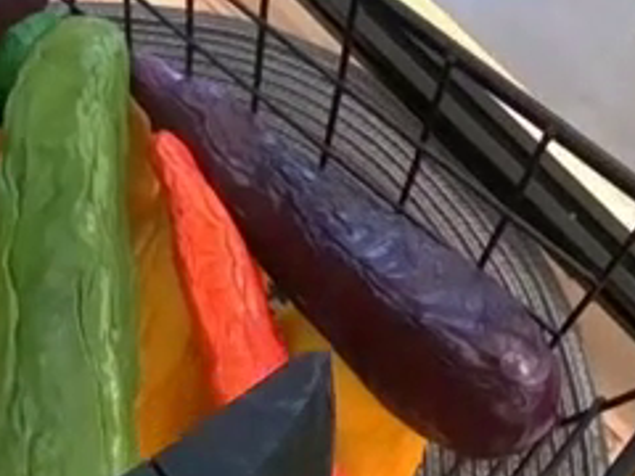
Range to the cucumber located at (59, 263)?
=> Around 21 cm
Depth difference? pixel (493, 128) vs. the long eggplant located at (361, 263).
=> Around 9 cm
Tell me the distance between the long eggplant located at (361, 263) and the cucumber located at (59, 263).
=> Around 7 cm
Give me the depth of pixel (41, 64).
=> Around 24 cm
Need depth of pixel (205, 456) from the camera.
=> Around 8 cm
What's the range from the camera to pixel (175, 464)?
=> Around 8 cm
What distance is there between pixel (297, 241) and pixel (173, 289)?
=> Around 4 cm
